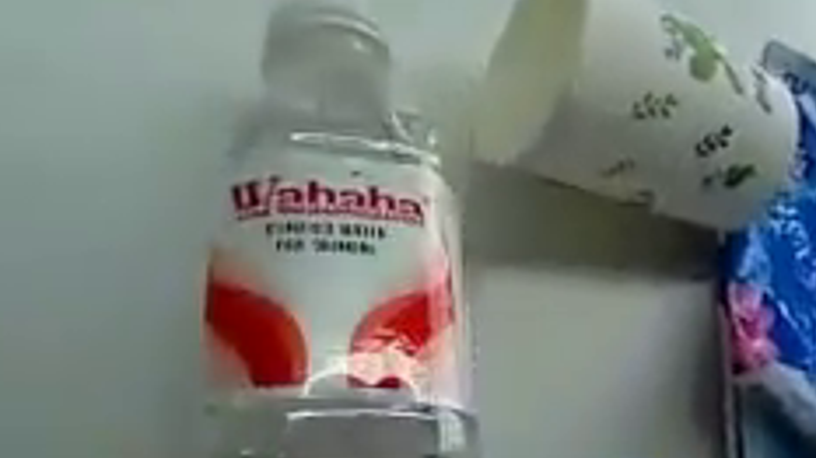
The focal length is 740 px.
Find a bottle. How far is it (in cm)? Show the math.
Position in the image: (316, 180)
Edges: (213, 375), (468, 395)
Size in the image = √((468 - 213)² + (395 - 375)²) = 256 px
True size ≈ 4.3 cm
Depth = focal length · true size / size in the image = 740 · 4.3 / 256 = 12.4 cm
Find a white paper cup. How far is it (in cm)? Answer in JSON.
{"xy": [611, 96], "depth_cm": 16.7}
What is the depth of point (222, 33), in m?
0.228
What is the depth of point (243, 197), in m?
0.135
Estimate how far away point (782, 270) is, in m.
0.195
